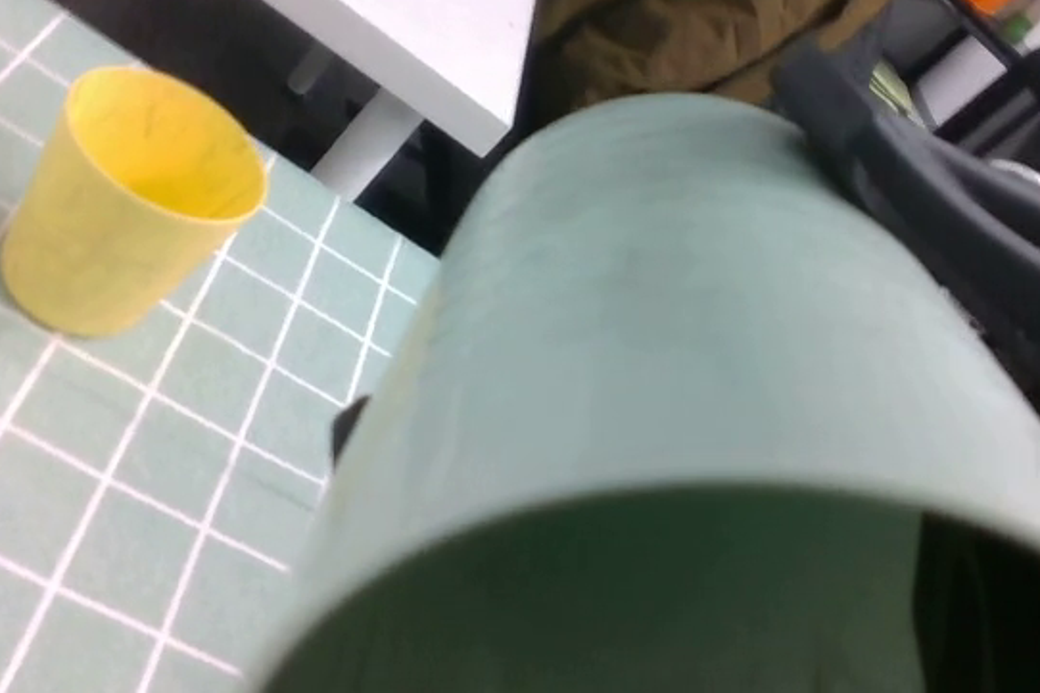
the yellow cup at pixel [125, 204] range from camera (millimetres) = 392
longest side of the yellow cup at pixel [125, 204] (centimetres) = 10.2
